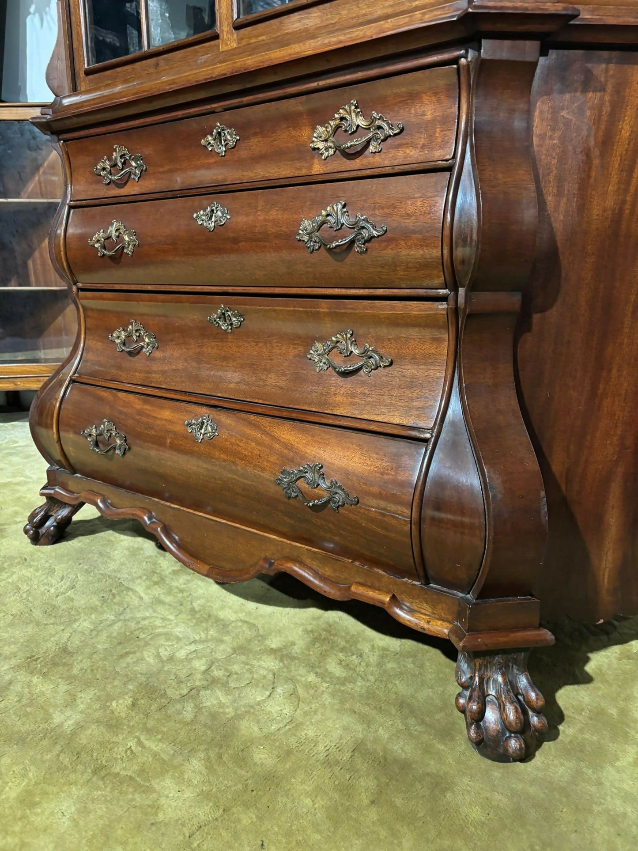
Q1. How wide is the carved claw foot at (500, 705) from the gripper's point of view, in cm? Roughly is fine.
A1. 11 cm

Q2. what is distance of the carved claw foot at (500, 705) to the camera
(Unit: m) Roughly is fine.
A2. 1.21 m

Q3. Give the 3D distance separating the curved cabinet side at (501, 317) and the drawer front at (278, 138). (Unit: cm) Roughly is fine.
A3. 46 cm

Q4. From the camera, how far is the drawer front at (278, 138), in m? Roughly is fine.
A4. 1.31 m

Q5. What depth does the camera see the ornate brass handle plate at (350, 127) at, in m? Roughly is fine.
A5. 1.23 m

